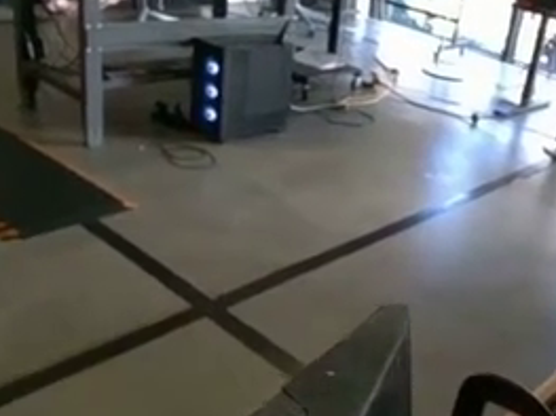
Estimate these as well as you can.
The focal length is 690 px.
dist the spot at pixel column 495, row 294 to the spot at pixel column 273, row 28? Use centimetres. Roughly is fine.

196 cm or so.

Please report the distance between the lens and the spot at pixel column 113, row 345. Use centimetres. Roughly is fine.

It's 212 cm away.

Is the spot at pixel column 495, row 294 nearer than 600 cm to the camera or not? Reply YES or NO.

YES

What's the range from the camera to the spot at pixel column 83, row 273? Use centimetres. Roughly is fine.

247 cm or so.

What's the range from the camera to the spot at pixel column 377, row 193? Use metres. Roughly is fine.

It's about 3.27 m away.

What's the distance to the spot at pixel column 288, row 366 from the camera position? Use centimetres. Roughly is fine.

208 cm, roughly.

